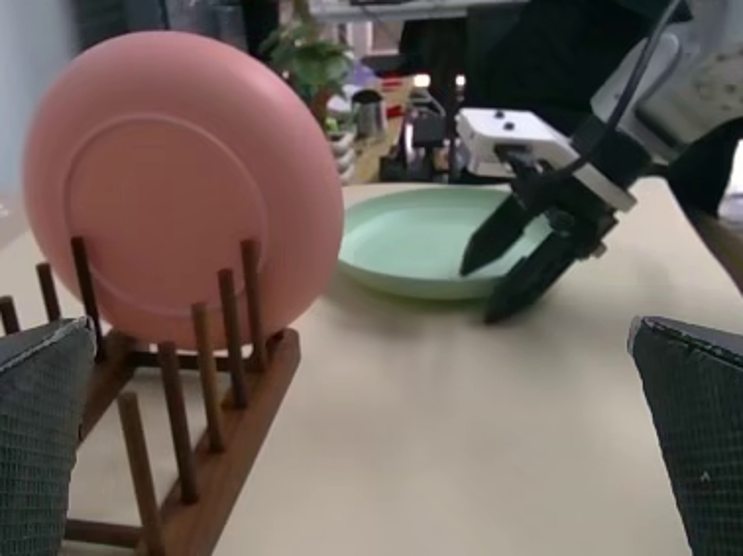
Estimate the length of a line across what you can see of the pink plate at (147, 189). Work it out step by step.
Real size ≈ 17.1 cm
Endpoints: (24, 189), (339, 189)
Apparent size = 339 - 24 = 315 px
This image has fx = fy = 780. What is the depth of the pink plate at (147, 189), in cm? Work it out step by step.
Distance = focal length * real size / apparent size = 780 * 17.1 / 315 = 42.3 cm
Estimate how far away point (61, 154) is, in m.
0.405
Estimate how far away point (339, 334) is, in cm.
49.4
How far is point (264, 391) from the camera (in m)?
0.408
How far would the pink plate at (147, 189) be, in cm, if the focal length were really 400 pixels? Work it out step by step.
Distance = focal length * real size / apparent size = 400 * 17.1 / 315 = 21.7 cm
